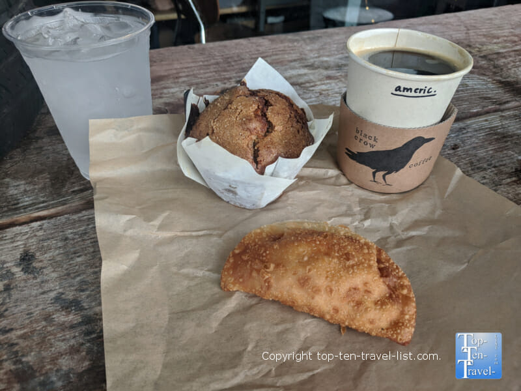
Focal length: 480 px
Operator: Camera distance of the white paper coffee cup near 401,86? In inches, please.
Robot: About 12.5 inches
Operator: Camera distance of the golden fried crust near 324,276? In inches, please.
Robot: About 11.7 inches
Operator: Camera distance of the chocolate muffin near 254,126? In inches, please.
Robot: About 13.7 inches
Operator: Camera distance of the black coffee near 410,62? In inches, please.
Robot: About 13.9 inches
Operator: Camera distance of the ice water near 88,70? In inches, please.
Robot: About 13.3 inches
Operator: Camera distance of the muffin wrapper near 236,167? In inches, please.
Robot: About 12.9 inches
